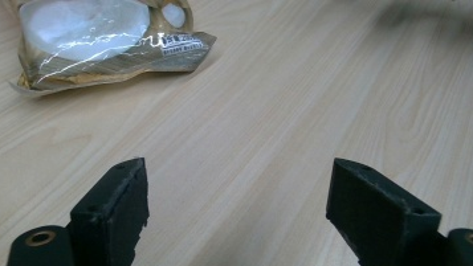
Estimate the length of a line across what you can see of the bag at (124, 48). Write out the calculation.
Actual span ≈ 13.4 cm
Edges: (19, 48), (211, 48)
Span in pixels = 211 − 19 = 192 px
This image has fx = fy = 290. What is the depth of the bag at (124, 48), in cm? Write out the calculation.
Depth = focal length × actual span ÷ span in pixels = 290 × 13.4 ÷ 192 = 20.2 cm
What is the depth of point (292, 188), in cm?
17.5
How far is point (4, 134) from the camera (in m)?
0.17
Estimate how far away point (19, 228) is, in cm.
14.5
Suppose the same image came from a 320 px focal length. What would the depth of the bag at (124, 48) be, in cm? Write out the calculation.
Depth = focal length × actual span ÷ span in pixels = 320 × 13.4 ÷ 192 = 22.3 cm
